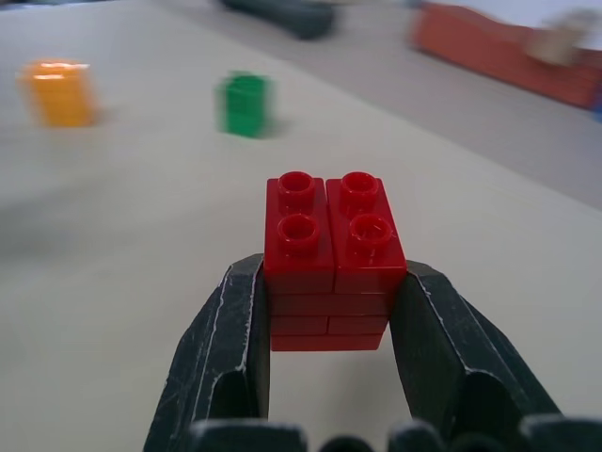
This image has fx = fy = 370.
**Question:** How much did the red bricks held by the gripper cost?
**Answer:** Can't tell from the photo.

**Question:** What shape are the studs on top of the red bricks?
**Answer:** Round, with hollow centres.

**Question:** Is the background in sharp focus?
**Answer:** No, the background is blurry, while the bricks in the gripper are much sharper.

**Question:** Can you tell how far the spot at (322, 325) is from the camera? Measure in inches.
**Answer:** 3.7 inches

**Question:** how far between the red cube at pixel (328, 255) and the spot at (368, 302)
Measure in inches.
**Answer:** 0.6 inches

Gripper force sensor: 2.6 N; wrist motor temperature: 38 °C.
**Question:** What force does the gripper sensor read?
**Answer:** 2.6 N

